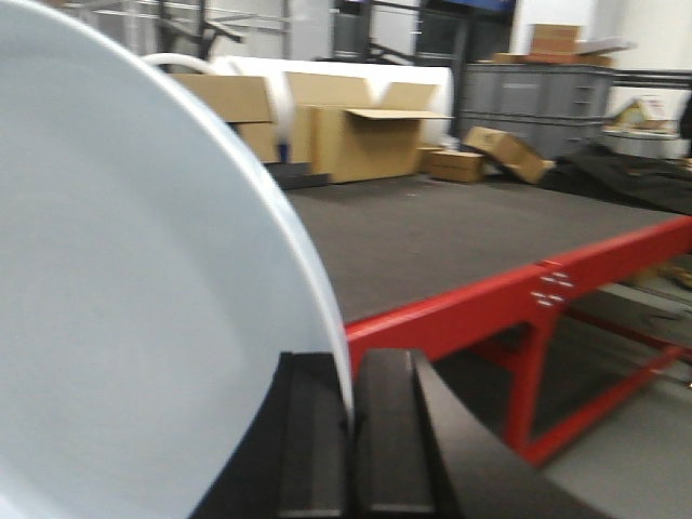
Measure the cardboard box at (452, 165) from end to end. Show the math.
Actual size ≈ 21.1 cm
Endpoints: (429, 164), (483, 168)
Size in the image = √((483 − 429)² + (168 − 164)²) = 54 px
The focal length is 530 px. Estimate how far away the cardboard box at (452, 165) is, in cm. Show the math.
Depth = focal length × actual size / size in the image = 530 × 21.1 / 54 = 207.1 cm
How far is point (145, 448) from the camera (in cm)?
15.2
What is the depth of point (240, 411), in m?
0.142
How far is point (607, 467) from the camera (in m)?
1.640
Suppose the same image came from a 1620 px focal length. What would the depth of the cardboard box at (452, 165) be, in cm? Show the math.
Depth = focal length × actual size / size in the image = 1620 × 21.1 / 54 = 633.0 cm
